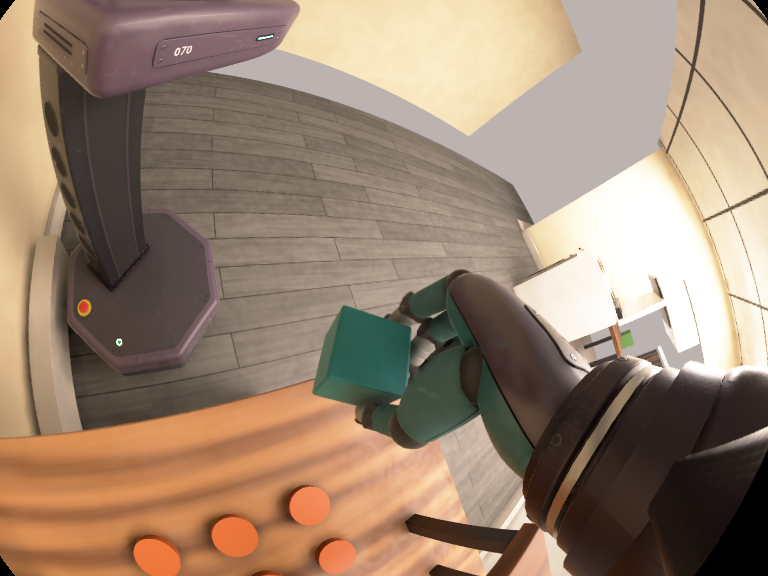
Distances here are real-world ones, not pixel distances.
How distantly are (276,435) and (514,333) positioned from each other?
0.779ft

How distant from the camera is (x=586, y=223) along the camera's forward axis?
3.118 meters

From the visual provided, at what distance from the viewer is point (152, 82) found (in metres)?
0.135

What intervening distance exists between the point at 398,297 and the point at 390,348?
1.460m

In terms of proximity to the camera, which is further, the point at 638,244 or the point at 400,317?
the point at 638,244

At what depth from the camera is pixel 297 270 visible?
4.163 feet

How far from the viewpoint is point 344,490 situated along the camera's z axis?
240 millimetres

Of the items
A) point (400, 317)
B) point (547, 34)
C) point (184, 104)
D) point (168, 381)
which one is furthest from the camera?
point (547, 34)

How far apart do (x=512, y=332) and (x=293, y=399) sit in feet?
0.767

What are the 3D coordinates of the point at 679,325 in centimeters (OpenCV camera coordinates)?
(260.5, 33.1, 148.8)

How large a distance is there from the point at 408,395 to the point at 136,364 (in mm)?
808

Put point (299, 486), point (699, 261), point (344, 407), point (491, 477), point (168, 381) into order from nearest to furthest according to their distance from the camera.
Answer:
point (299, 486), point (344, 407), point (168, 381), point (491, 477), point (699, 261)

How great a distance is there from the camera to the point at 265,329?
3.489 feet

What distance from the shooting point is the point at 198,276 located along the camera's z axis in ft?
2.402

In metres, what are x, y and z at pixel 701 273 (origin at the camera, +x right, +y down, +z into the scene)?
(4.014, -0.183, 1.916)

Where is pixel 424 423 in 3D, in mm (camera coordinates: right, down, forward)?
(16, 53, 101)

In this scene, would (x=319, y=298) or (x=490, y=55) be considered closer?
(x=319, y=298)

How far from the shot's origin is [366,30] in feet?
6.816

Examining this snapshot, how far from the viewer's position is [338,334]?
0.497 ft

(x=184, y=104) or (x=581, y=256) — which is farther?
(x=581, y=256)

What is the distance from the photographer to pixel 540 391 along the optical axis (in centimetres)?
6.6

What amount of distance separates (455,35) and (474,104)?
4.713 ft

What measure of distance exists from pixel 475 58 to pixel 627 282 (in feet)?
11.754
